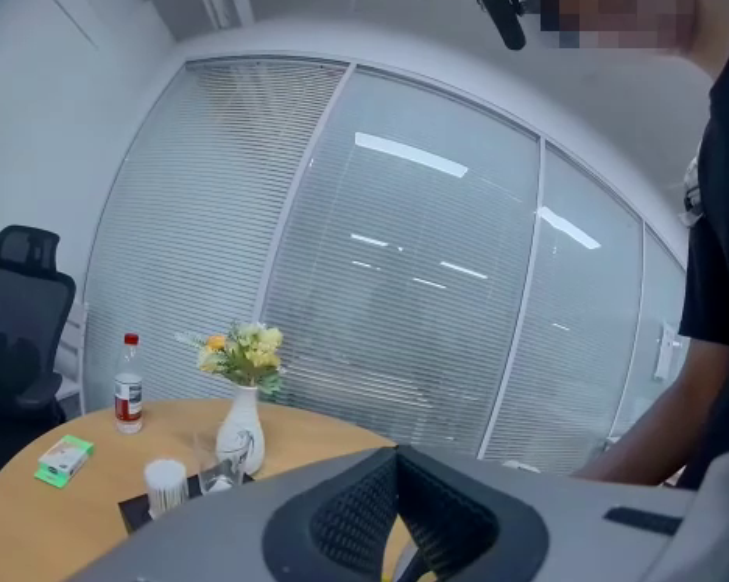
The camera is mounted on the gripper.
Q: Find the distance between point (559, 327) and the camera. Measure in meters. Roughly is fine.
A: Point (559, 327) sits about 0.94 meters away.
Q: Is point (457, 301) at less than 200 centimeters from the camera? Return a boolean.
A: true
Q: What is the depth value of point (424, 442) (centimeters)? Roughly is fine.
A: I'd estimate 87 centimeters.
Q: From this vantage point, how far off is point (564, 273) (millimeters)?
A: Somewhere near 975 millimeters.
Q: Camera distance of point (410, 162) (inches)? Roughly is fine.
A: 39 inches from the camera.
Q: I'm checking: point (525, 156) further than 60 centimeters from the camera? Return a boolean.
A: true
